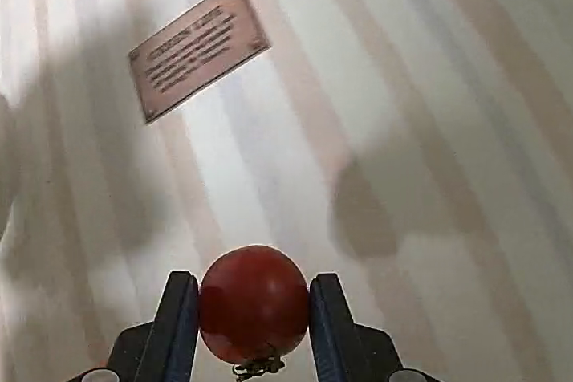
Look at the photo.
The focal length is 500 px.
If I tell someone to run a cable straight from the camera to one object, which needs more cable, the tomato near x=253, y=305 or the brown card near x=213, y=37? The brown card
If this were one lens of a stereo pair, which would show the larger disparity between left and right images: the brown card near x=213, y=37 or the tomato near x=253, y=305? The tomato
